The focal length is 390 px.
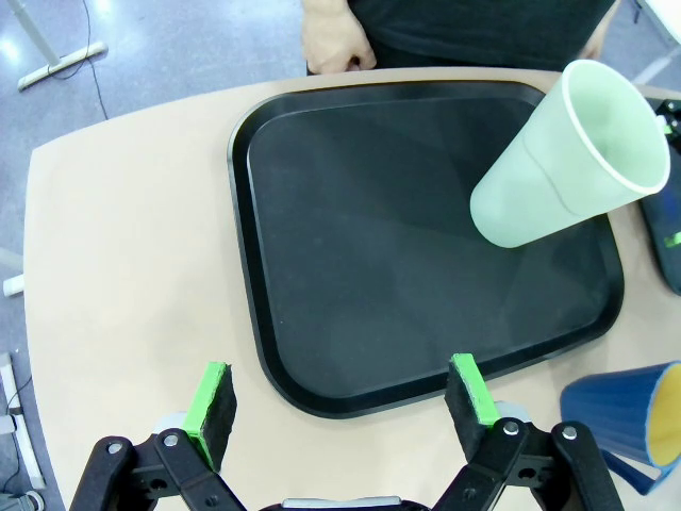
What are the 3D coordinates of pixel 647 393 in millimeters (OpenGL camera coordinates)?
(205, -87, -187)

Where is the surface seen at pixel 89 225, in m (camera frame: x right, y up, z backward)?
(-0.215, 0.032, -0.282)

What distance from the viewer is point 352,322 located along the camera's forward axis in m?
0.285

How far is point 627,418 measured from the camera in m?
0.198

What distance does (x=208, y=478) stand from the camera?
0.083 meters

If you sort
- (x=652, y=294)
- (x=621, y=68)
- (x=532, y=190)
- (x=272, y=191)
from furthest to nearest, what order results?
1. (x=621, y=68)
2. (x=652, y=294)
3. (x=272, y=191)
4. (x=532, y=190)

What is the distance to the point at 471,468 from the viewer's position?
8.3 cm

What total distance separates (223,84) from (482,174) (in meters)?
1.261

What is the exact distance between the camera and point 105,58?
1.287 m

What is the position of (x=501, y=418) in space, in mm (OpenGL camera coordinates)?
(48, -46, -101)

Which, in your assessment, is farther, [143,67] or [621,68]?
[621,68]

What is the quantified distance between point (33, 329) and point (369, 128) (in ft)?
1.142

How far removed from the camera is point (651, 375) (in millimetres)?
197

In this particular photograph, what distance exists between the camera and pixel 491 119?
0.340 meters

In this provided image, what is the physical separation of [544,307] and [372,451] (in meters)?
0.189

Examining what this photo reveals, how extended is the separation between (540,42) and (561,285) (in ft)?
0.919

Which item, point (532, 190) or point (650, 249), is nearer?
point (532, 190)

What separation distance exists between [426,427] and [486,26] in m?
0.398

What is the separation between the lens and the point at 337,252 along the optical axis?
29.5 centimetres

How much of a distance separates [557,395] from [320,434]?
0.686 ft

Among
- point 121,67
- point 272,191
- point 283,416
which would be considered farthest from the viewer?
point 121,67

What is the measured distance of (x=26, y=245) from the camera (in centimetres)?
27.0

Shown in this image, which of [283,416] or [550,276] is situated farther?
[550,276]
